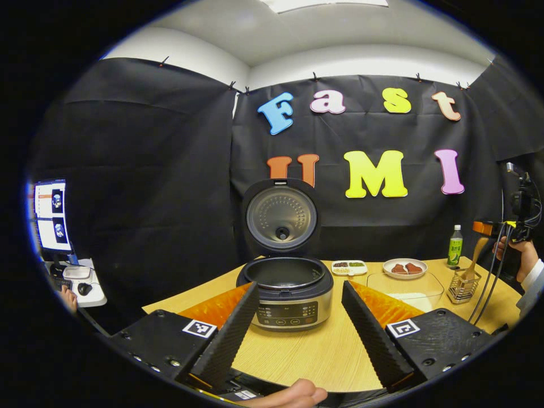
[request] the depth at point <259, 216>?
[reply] Roughly 51.2 cm
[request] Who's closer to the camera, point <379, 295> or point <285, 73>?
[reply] Point <379, 295>
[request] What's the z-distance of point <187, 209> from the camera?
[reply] Roughly 95.9 cm
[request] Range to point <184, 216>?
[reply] Roughly 94.6 cm
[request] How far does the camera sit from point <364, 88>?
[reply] Roughly 85.4 cm
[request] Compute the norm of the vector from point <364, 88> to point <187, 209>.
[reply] Roughly 140.7 cm
